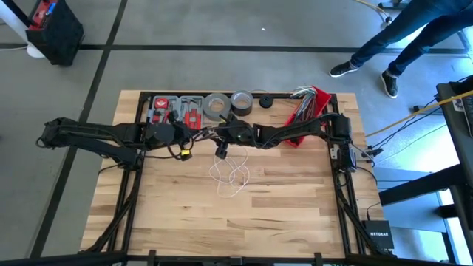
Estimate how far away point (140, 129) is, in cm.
75.0
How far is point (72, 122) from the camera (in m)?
0.71
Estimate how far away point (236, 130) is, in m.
0.81
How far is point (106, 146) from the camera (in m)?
0.87
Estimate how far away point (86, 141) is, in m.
0.81
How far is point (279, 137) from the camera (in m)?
0.81
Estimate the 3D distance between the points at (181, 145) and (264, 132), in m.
0.30
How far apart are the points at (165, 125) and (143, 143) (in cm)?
8.8
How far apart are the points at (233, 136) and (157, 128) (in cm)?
29.7
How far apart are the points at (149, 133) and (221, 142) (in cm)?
30.3
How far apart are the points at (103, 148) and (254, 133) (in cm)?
55.2
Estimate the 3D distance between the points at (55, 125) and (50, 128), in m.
0.02
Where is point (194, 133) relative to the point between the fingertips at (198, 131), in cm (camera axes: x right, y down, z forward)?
-1.0, 0.8, -2.5
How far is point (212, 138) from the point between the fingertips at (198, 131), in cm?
7.7
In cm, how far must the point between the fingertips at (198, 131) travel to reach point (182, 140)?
9.2
